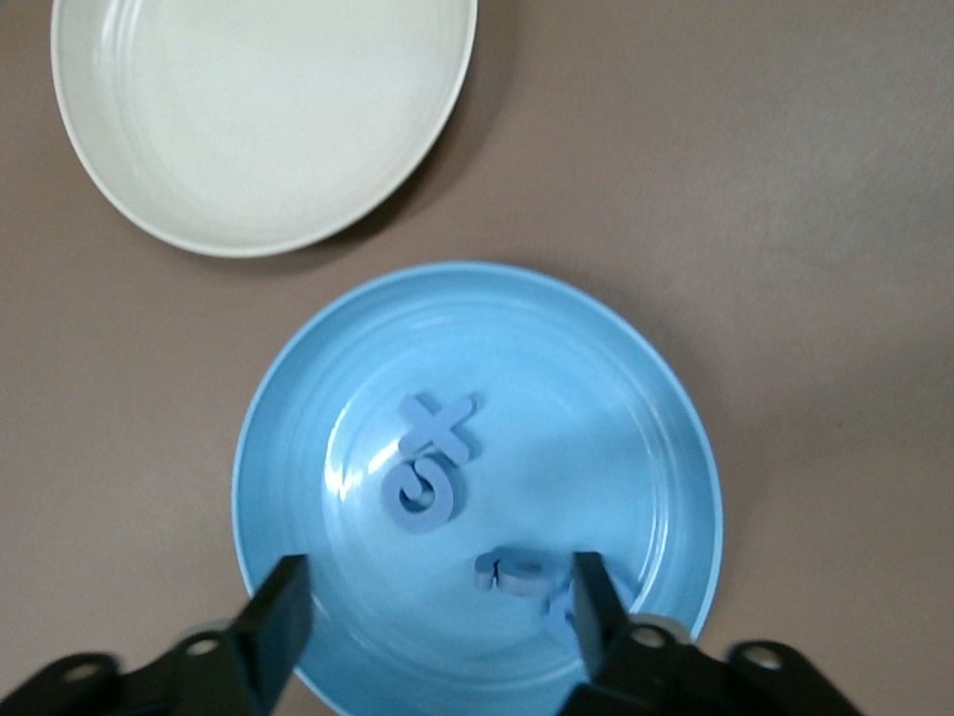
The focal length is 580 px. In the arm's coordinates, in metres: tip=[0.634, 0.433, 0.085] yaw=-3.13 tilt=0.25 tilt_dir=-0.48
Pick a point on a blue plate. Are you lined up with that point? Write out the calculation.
Blue plate: at (588, 451)
Going straight down, the gripper lands at: (494, 503)
Gap right in the picture ≈ 0.038 m
Gap up in the picture ≈ 0.023 m
Picture right, in the arm's axes = (cos(yaw), sin(yaw)) = (cos(-3.13), sin(-3.13)) = (-1.000, -0.012)
Picture up, in the arm's axes = (-sin(yaw), cos(yaw)) = (0.012, -1.000)
Move = gap right · picture right + gap up · picture up = 0.038 · (-1.000, -0.012) + 0.023 · (0.012, -1.000) = (-0.038, -0.023) m
Target = tip + move = (0.634, 0.433) + (-0.038, -0.023) = (0.596, 0.410) m
Distance to move = √((-0.038)² + (-0.023)²) = 0.044 m
Lined up (within 0.02 m)? 0.044 ≥ 0.02, so no
